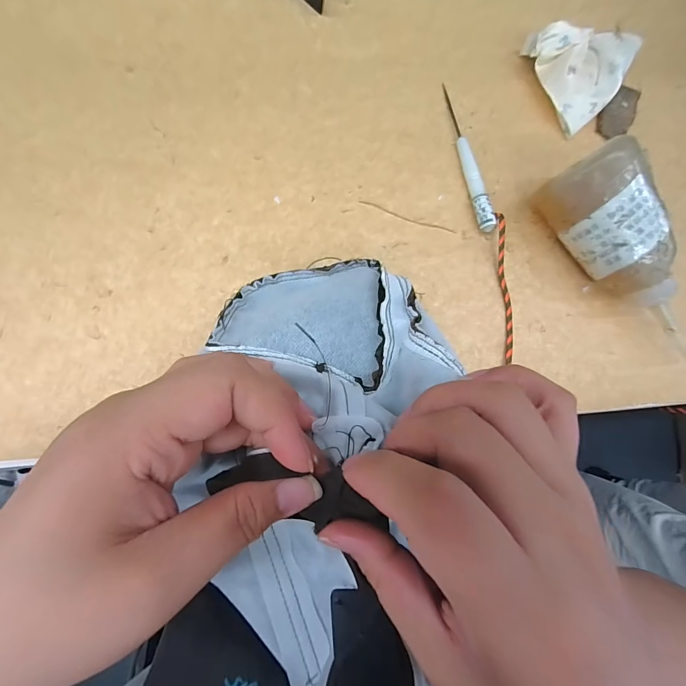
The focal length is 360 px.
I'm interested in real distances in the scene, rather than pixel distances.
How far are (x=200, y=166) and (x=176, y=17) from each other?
0.126 meters

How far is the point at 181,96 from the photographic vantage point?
0.921ft

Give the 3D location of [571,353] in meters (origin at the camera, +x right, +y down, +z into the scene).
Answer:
(0.186, 0.008, 0.288)

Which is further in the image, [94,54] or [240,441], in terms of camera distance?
[94,54]

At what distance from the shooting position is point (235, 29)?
292 millimetres

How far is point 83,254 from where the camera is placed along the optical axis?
0.260 meters

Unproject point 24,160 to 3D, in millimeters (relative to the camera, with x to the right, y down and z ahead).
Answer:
(-231, -133, 264)

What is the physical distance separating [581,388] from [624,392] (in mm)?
39

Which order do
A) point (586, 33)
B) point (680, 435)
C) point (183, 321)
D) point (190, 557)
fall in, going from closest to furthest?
point (190, 557) → point (183, 321) → point (586, 33) → point (680, 435)

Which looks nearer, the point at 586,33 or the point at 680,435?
the point at 586,33

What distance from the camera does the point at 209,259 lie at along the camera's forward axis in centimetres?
27.0

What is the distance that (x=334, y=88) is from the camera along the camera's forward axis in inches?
11.61

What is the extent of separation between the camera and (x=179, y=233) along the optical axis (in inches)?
10.55

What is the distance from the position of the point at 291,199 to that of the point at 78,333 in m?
0.181

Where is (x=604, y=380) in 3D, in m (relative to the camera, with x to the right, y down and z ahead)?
(0.212, 0.031, 0.286)

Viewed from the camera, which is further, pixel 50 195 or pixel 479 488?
pixel 50 195

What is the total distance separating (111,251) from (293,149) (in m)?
0.157

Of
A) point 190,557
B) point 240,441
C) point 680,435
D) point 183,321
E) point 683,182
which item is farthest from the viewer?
point 680,435

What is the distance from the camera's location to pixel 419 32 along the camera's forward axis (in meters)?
0.305

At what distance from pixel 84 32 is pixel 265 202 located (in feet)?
0.627

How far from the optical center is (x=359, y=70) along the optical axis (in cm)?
29.8

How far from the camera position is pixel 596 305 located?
0.953 feet

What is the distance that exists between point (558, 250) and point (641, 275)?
6.2 centimetres
